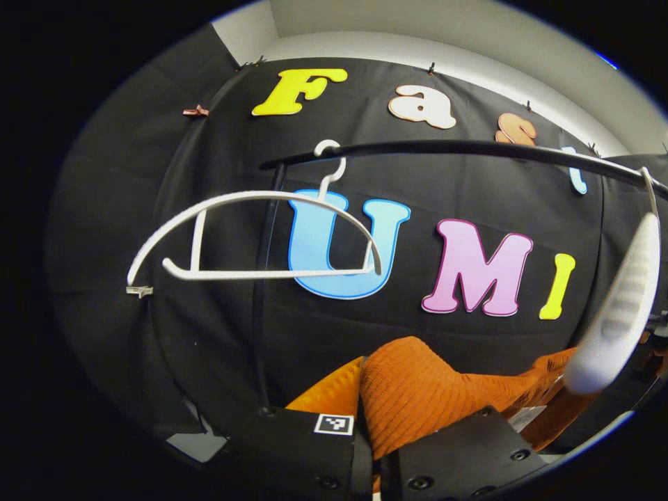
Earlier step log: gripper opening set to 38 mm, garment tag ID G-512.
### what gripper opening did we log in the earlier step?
38 mm

### What is the direct line distance between the black rail at (488, 149) and point (232, 220)? I need it in millimetres.
Roughly 647 mm.

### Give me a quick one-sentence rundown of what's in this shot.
A fisheye view of a gripper holding orange ribbed fabric, with white hangers on a black rail and colorful letters on a black curtain behind.

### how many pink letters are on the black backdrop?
just one

### Figure out the depth difference between point (538, 352) and the closer black rail at (488, 149)
I need it in millimetres.
Roughly 356 mm.

### Roughly how far is point (460, 227) from point (352, 87) in the actual scene? I need it in millimetres.
Roughly 653 mm.

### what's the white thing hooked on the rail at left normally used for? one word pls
hanging

